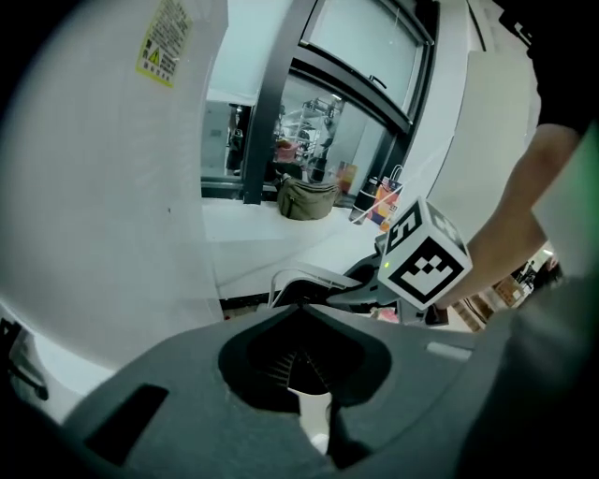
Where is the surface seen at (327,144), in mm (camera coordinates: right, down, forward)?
(180, -621, 837)

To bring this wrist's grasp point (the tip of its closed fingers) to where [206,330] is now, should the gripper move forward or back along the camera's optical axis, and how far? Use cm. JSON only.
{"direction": "back", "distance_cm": 4.7}

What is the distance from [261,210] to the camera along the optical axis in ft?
1.854

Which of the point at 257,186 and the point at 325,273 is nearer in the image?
the point at 325,273

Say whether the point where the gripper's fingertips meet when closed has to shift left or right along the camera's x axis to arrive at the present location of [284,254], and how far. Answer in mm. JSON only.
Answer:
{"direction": "left", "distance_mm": 65}

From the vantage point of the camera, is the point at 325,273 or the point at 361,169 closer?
the point at 325,273

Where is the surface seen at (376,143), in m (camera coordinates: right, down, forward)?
(0.599, -0.736, 0.909)

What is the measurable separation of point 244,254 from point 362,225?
61.2 cm

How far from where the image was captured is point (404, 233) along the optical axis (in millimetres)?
117

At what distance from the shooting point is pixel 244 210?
1.752ft

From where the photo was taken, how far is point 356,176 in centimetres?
105.4

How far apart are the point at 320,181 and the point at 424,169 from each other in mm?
716

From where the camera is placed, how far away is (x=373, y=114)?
64.0cm

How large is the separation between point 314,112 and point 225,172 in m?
0.611

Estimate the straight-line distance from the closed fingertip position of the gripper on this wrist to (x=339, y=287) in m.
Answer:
0.119

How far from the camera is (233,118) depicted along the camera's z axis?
47.8 centimetres

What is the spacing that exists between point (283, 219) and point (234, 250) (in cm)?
23.0

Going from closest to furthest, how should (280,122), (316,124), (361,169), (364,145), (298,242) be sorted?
(298,242), (280,122), (316,124), (364,145), (361,169)

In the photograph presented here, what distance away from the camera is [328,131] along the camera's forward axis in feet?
2.536

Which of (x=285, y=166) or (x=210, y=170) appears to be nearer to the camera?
(x=210, y=170)

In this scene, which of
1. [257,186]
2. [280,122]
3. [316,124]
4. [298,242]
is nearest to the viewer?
[298,242]

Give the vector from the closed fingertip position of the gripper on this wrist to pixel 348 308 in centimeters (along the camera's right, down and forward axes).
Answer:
(6.3, 5.1, 7.8)

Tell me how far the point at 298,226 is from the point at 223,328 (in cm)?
48.1

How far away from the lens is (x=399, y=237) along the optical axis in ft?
0.411

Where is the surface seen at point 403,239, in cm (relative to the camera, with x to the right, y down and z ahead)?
(9.5, 0.2, 11.3)

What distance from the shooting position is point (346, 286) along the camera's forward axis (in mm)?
204

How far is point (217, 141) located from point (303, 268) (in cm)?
74.5
